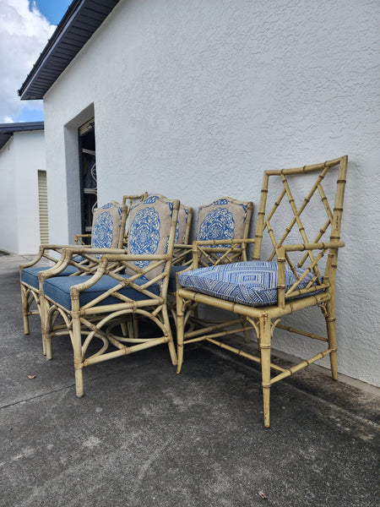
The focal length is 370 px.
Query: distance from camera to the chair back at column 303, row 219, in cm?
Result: About 179.2 cm from the camera.
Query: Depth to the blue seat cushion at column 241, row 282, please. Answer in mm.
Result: The camera is 1341 mm from the blue seat cushion at column 241, row 282.
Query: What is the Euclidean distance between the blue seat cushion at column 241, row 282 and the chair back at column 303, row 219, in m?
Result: It comes to 0.641 m.
